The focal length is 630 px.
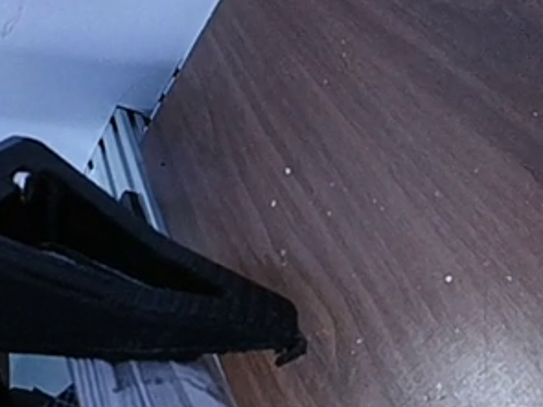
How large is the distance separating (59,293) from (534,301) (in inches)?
8.01

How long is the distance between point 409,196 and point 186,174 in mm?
225

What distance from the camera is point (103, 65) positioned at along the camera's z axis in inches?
23.30

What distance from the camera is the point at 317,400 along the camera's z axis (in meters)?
0.33

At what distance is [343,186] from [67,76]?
36.0 cm

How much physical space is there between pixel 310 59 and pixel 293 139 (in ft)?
0.17

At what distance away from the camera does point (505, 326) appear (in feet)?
0.81

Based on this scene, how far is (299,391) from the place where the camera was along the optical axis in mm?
338

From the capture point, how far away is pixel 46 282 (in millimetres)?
97

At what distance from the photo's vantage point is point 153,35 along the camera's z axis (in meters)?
0.59

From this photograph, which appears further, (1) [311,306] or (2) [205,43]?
(2) [205,43]

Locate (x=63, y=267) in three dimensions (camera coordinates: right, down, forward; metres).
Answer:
(-0.035, 0.011, 0.102)

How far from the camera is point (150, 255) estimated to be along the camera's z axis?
130 mm

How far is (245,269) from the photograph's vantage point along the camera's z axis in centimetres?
40.1

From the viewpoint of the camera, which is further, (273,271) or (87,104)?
(87,104)

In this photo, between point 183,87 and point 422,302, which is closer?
point 422,302

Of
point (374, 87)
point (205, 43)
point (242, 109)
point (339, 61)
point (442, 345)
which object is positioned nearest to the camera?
point (442, 345)

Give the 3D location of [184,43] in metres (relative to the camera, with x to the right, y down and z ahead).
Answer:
(-0.086, -0.160, 0.607)

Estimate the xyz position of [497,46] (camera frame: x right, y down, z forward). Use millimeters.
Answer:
(108, -75, 279)

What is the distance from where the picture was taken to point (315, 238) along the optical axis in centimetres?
35.5

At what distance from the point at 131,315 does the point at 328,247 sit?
248 mm

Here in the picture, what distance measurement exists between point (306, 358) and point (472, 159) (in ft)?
0.47

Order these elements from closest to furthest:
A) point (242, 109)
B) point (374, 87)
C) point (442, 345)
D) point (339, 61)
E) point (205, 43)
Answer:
point (442, 345) → point (374, 87) → point (339, 61) → point (242, 109) → point (205, 43)
